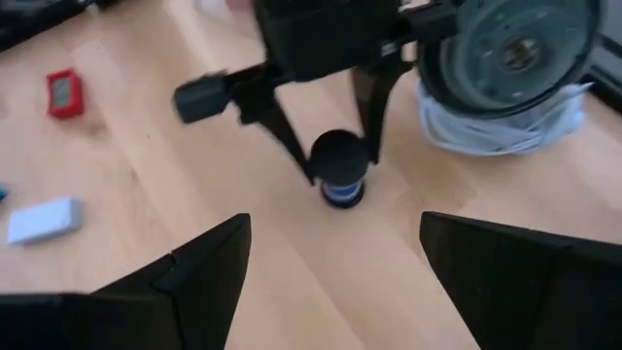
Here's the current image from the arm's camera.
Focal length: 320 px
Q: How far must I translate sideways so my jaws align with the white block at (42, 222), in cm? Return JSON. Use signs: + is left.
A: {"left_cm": 29.0}
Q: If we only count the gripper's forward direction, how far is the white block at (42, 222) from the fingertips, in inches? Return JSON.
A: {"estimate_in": 7.5}
